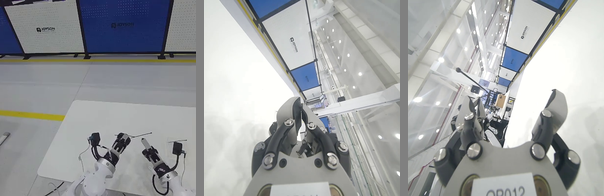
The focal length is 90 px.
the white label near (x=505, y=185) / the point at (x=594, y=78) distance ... 0.20 meters
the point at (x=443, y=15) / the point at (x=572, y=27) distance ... 4.87 meters
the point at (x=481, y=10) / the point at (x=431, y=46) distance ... 3.16 meters
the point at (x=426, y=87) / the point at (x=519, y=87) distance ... 4.70 meters
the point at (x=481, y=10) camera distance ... 4.06 meters
